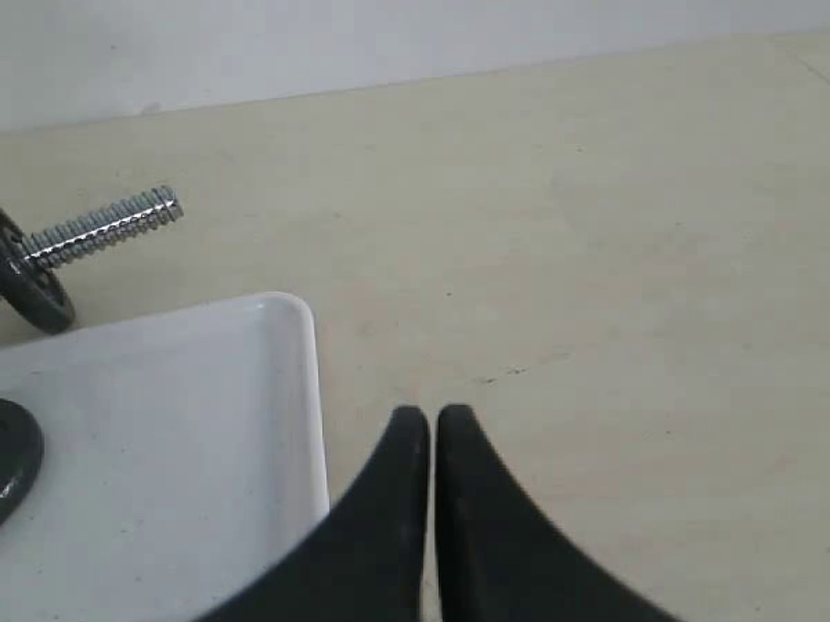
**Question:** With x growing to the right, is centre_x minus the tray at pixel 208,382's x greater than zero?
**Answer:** Yes.

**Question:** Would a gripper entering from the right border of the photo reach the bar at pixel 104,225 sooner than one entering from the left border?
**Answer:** No.

